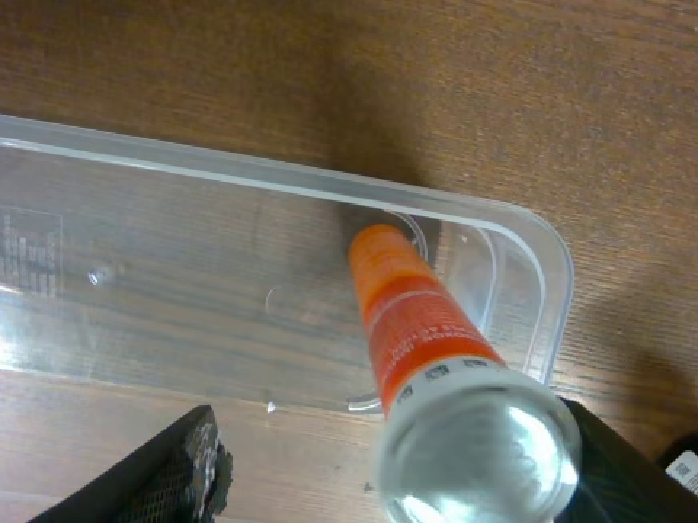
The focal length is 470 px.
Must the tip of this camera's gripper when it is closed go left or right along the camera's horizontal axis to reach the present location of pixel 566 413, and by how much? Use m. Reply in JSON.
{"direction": "right", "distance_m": 0.032}

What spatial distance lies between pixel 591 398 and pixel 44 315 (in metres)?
0.265

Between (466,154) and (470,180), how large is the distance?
1.1cm

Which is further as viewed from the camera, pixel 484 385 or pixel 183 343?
pixel 183 343

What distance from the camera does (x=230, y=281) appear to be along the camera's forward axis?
0.711 feet

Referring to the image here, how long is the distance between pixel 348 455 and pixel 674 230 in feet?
0.618

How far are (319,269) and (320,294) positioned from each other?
0.46 inches

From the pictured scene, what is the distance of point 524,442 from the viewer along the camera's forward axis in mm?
73

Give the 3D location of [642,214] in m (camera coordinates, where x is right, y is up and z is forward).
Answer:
(0.132, 0.021, 0.206)

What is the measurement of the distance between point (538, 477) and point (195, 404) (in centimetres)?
19.4

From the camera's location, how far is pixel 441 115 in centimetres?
19.7

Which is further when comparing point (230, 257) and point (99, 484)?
point (230, 257)

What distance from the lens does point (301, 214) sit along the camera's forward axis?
0.208 m

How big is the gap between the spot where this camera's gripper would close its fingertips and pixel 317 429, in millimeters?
150

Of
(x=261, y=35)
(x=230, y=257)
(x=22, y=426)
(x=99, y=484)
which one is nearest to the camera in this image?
(x=99, y=484)

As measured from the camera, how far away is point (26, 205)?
21.0 centimetres

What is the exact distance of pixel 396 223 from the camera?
0.209 meters

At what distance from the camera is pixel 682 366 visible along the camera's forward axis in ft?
0.735

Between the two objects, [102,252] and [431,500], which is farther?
[102,252]

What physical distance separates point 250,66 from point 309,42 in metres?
0.026

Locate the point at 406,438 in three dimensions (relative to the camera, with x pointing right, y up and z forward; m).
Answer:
(0.009, -0.028, 0.073)

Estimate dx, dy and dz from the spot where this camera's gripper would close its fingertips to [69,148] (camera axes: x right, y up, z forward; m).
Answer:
(-0.071, 0.062, 0.021)

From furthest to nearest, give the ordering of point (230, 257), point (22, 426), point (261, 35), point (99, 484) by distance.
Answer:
1. point (22, 426)
2. point (230, 257)
3. point (261, 35)
4. point (99, 484)

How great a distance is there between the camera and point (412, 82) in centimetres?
19.4

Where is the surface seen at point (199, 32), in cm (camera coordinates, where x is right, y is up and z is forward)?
(-6.0, 9.3, 19.1)

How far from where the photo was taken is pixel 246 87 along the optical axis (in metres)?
0.196

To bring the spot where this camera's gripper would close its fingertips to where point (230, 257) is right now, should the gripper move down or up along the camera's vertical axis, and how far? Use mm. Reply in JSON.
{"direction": "up", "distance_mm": 36}
